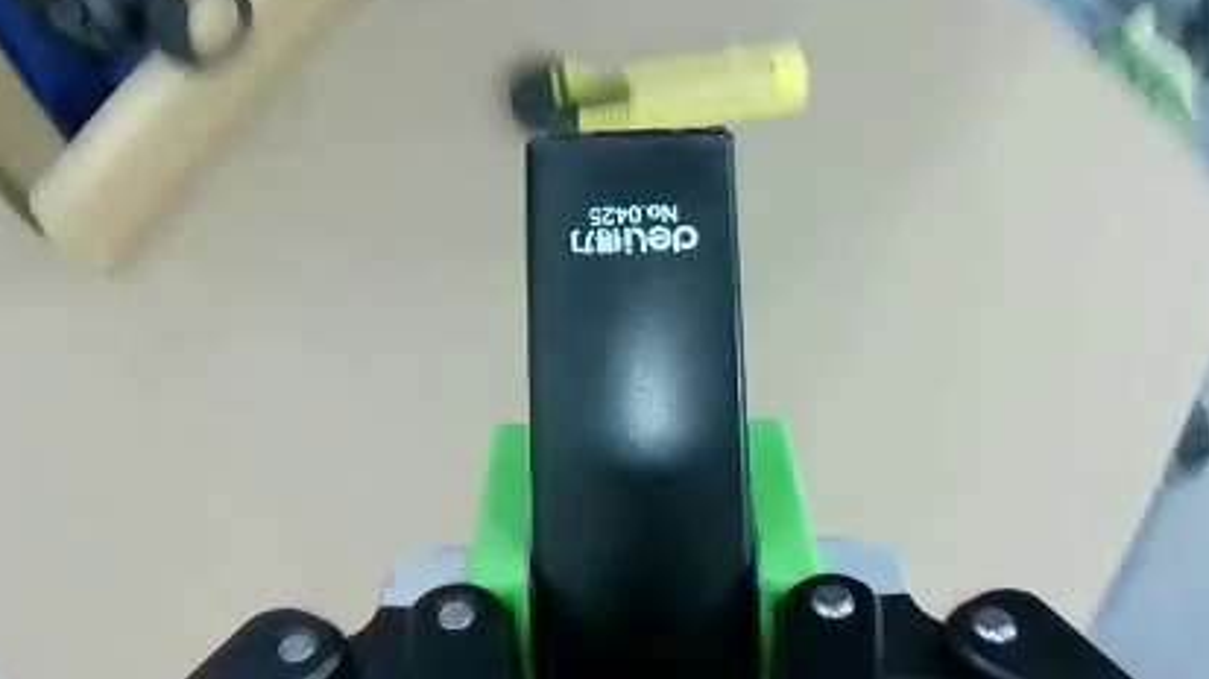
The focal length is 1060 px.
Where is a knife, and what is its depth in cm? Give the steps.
Position in the image: (660, 86)
Edges: (513, 103), (808, 81)
Size in pixels = √((808 − 513)² + (103 − 81)²) = 296 px
Real size ≈ 14.5 cm
Distance from the camera = focal length × real size ÷ size in pixels = 1060 × 14.5 ÷ 296 = 51.9 cm
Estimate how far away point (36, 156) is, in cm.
42.2
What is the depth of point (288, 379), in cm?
43.3
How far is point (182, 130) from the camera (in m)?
0.40
